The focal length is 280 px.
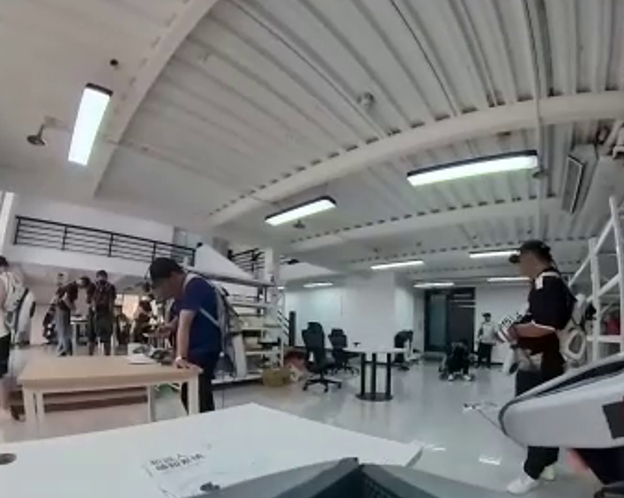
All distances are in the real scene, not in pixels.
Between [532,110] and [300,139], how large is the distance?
6.839 ft

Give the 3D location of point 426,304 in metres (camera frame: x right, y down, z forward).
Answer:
(2.172, 0.991, 4.947)

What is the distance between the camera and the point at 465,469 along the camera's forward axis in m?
1.379

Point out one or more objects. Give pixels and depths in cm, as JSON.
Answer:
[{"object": "book", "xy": [182, 463], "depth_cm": 39.5}]

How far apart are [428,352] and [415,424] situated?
8.399 feet

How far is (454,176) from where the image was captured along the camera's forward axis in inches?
97.20

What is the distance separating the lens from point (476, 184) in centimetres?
318.6

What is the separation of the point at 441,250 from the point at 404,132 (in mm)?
2973

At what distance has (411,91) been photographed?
2.130 metres

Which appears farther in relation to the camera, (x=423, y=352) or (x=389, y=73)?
(x=423, y=352)

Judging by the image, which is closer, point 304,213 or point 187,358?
point 187,358

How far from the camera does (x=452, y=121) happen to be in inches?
89.12

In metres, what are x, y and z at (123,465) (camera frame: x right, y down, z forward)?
(-0.367, 0.360, 0.369)

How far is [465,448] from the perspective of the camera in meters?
1.699

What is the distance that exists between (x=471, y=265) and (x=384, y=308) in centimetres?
177.7

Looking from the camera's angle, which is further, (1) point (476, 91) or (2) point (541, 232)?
(2) point (541, 232)

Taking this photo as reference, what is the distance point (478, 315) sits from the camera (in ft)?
14.261

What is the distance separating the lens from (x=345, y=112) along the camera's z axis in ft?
8.087
